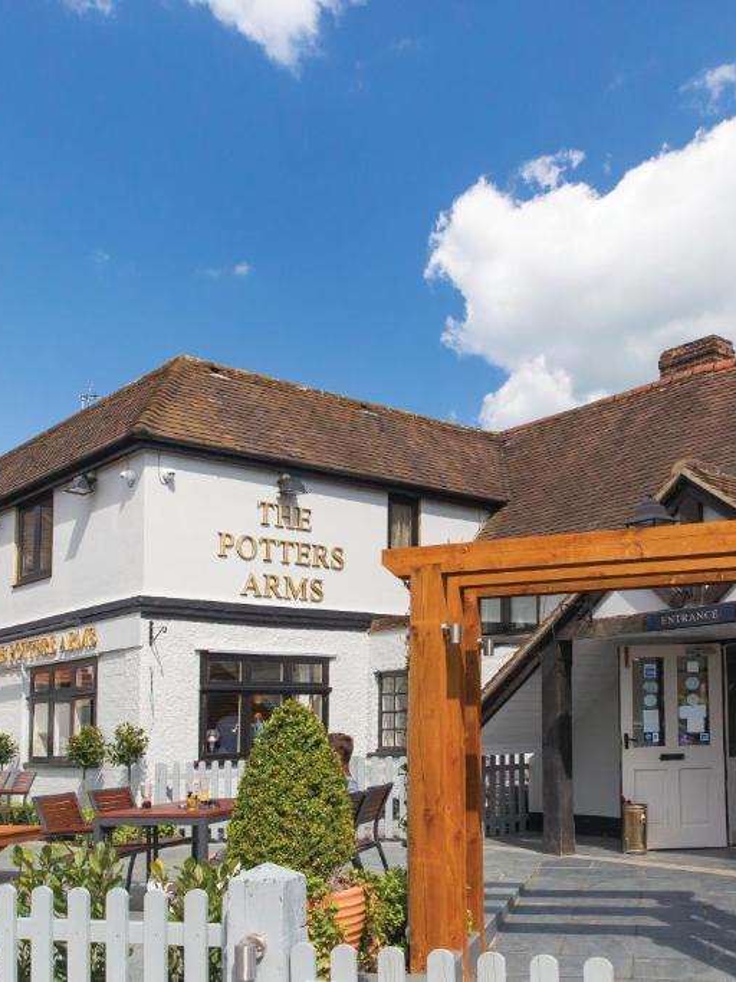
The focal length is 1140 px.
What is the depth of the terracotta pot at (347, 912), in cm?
644.5
